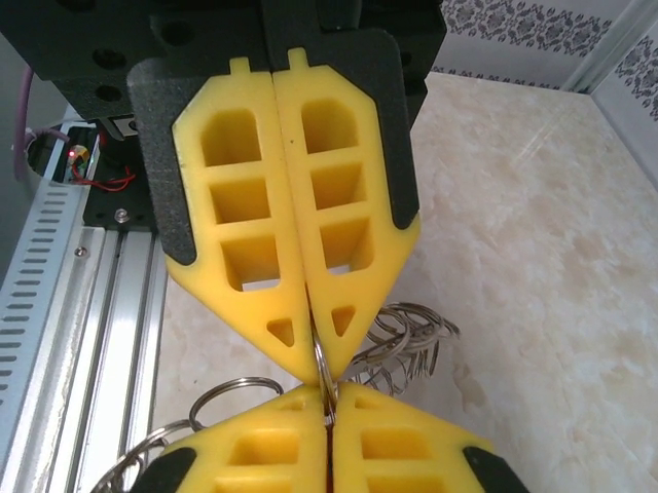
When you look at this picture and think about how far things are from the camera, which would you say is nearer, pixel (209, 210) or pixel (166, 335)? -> pixel (209, 210)
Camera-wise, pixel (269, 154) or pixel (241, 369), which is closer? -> pixel (269, 154)
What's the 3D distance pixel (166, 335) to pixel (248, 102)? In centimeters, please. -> approx. 30.9 centimeters
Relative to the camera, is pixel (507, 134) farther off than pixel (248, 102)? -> yes
